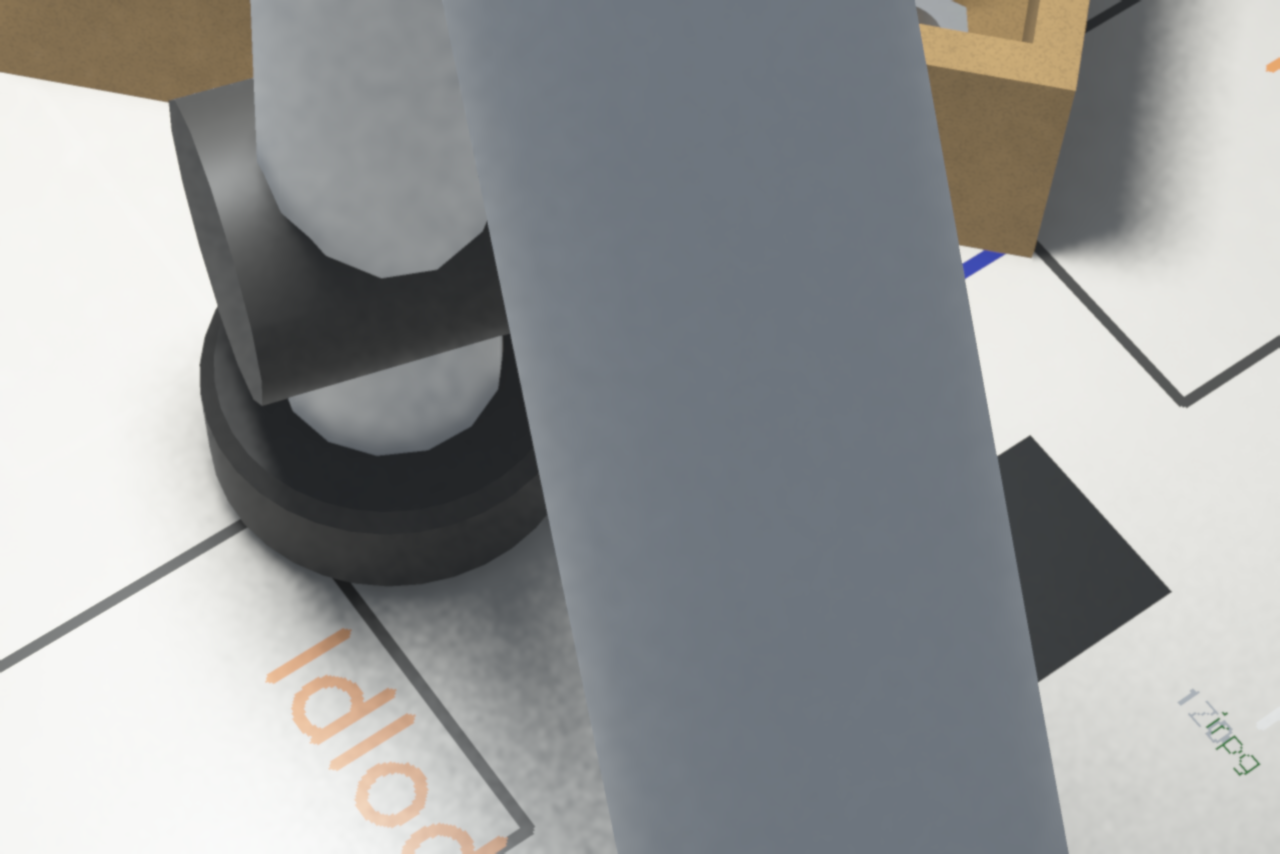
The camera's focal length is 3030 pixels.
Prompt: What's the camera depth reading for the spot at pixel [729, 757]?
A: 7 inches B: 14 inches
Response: B

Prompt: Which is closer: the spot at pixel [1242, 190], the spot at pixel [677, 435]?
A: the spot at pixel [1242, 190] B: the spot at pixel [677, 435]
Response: B

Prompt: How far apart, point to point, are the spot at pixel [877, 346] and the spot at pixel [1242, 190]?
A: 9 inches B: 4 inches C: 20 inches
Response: C

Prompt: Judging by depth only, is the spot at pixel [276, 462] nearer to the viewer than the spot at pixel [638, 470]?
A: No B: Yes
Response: A

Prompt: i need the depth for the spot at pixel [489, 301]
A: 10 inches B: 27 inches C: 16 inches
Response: B

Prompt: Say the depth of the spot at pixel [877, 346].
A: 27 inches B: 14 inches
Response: B

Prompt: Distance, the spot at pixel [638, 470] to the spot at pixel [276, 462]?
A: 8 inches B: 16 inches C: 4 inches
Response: B

